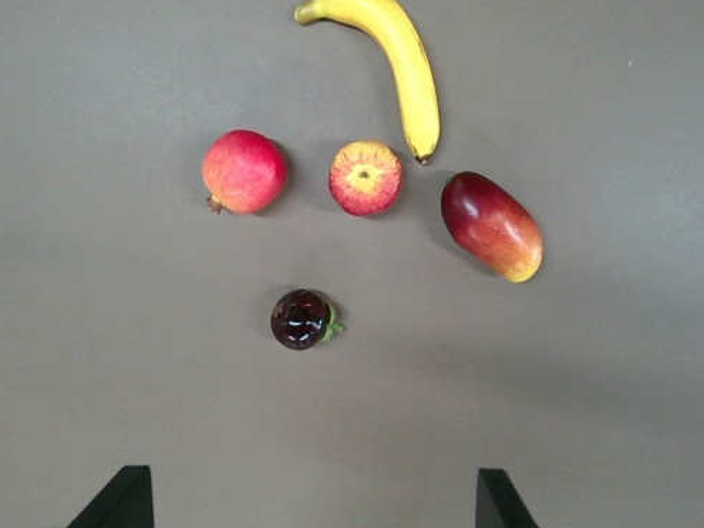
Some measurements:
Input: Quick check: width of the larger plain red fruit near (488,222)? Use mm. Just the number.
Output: 64
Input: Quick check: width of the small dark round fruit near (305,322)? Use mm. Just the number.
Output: 63
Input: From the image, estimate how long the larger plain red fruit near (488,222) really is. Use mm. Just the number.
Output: 116
